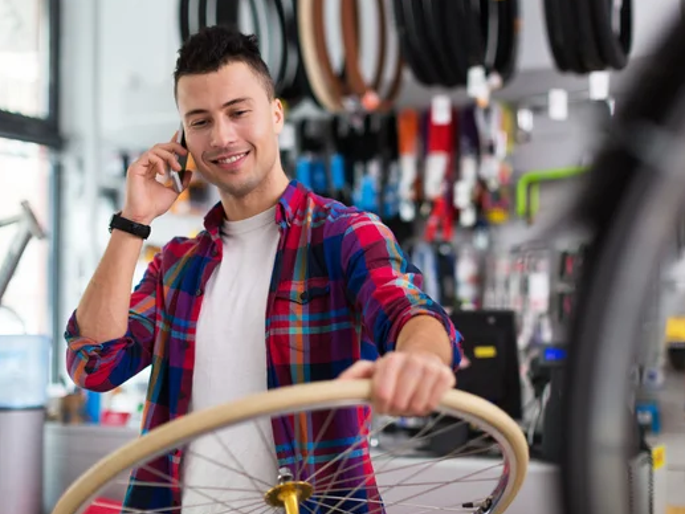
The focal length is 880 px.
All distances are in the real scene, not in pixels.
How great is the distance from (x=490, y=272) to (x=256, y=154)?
10.7 ft

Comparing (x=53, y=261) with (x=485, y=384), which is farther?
(x=53, y=261)

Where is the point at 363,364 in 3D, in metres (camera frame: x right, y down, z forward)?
(0.02, 0.10, 0.85)

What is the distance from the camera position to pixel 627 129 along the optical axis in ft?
1.66

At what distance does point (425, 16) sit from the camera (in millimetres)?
4223

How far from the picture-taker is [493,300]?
4.62 meters

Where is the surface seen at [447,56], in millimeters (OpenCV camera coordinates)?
(510, -977, 4265)

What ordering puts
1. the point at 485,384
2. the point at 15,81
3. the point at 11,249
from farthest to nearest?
the point at 15,81 → the point at 11,249 → the point at 485,384

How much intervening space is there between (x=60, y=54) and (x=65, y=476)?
3304 mm

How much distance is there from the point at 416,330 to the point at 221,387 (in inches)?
19.6

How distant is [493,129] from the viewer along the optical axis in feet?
14.6

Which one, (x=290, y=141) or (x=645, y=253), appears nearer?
(x=645, y=253)

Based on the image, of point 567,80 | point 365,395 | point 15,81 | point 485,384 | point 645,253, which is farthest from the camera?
point 15,81

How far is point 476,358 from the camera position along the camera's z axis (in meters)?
3.05

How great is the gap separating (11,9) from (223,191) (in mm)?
4629

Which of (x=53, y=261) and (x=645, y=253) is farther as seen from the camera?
(x=53, y=261)

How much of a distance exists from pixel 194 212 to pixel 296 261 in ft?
12.6

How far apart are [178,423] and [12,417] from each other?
9.54ft

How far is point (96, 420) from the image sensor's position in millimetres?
4060

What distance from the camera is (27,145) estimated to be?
567 cm

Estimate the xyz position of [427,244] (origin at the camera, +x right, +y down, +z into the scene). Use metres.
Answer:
(0.46, -0.07, 4.73)

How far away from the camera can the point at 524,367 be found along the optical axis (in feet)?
13.4

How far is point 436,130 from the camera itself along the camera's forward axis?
4.58m
